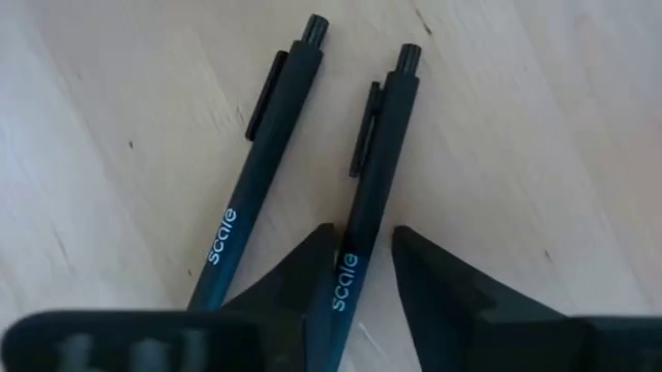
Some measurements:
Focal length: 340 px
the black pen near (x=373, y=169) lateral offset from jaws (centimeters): right by 0.2
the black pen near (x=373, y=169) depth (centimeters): 9.5
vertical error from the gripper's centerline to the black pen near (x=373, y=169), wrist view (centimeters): up by 2.7
